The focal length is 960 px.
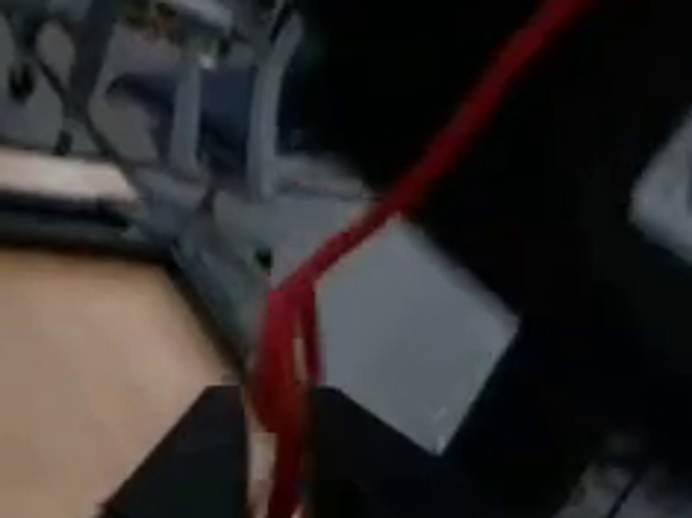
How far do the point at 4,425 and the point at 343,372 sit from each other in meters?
2.028

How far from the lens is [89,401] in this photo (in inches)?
23.19

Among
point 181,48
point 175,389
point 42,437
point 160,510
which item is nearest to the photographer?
point 160,510

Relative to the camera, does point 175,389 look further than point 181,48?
No

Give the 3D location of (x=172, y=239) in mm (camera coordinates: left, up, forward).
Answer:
(150, 16, 802)

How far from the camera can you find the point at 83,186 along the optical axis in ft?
2.732

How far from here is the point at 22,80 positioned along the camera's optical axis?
3.078 m

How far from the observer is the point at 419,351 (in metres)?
2.834

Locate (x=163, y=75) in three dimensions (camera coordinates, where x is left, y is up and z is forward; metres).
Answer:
(0.436, 0.432, 2.210)

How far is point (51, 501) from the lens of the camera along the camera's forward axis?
19.55 inches

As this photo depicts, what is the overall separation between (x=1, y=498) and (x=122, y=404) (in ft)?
0.427

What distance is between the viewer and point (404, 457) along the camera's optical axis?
86 millimetres

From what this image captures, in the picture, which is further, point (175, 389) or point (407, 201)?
point (175, 389)

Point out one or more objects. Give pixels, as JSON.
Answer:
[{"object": "free strand", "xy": [558, 7]}]

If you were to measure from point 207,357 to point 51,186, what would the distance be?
22.9 cm

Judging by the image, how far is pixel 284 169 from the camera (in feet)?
7.065

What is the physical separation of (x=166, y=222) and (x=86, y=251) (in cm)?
9.2

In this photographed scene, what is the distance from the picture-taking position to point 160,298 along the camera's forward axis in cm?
74.4
